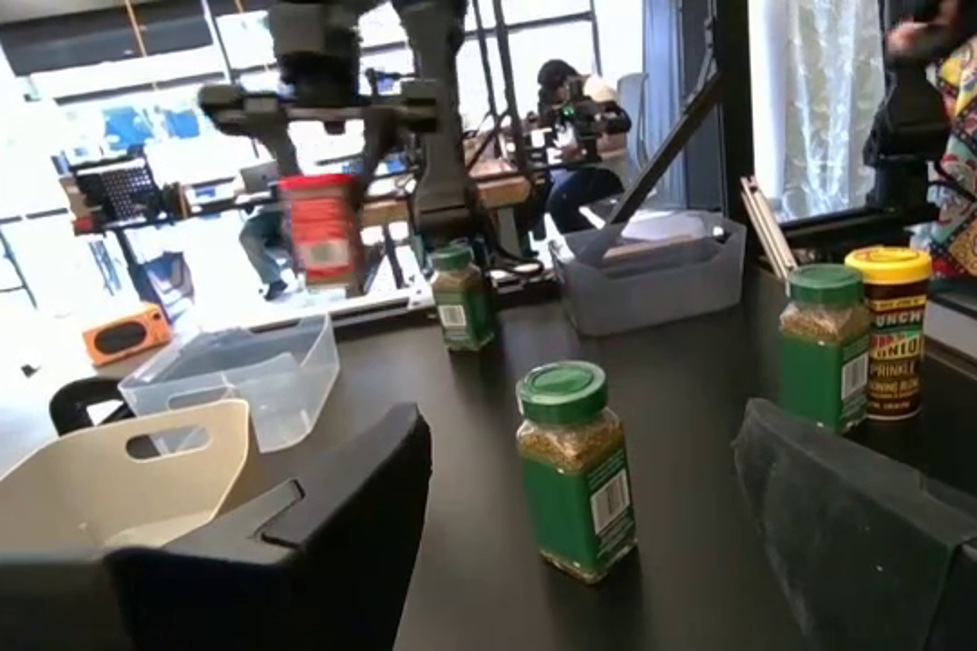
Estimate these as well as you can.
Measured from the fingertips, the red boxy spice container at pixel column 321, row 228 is 357 mm away.
